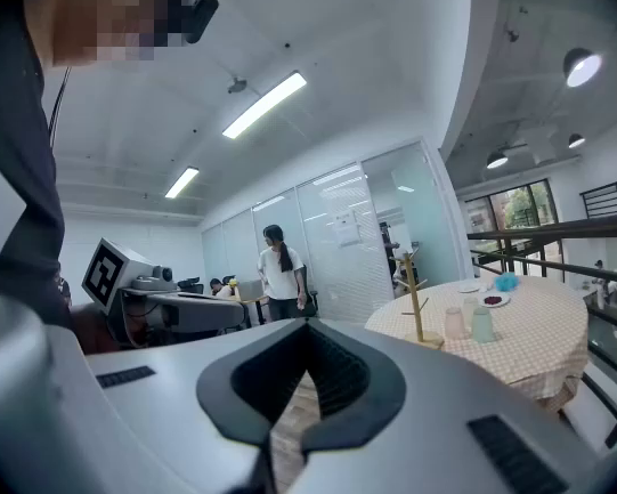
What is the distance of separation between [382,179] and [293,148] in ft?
5.44

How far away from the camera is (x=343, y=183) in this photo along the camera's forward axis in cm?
243.1

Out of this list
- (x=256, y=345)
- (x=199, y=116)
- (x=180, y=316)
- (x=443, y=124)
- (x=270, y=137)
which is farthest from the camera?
(x=270, y=137)

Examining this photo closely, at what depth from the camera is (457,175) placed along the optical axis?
3.32m

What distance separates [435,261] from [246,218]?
3491 mm

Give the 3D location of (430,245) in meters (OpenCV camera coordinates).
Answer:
(1.820, 0.003, 2.253)

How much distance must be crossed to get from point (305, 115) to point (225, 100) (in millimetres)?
1339

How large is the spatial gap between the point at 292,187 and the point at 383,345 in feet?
9.81

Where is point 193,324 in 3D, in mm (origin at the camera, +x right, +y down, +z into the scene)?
(-105, 72, 135)

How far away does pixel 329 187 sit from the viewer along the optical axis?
254.7 centimetres

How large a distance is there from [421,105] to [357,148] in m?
1.17

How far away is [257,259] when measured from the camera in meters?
3.33

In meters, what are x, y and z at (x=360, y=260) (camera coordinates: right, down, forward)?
(0.738, 0.197, 2.366)

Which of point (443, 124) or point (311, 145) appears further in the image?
point (311, 145)

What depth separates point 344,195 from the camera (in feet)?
7.98

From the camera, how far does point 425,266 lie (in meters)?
2.45

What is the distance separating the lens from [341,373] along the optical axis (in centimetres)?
7.4

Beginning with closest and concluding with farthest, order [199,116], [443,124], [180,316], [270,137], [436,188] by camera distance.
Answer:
[180,316]
[443,124]
[436,188]
[199,116]
[270,137]

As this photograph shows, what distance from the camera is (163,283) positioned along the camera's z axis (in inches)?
6.95

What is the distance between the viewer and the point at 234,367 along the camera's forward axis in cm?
5.5

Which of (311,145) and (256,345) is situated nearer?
(256,345)

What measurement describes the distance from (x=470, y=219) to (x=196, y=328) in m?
5.81

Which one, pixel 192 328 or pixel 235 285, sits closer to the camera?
pixel 192 328
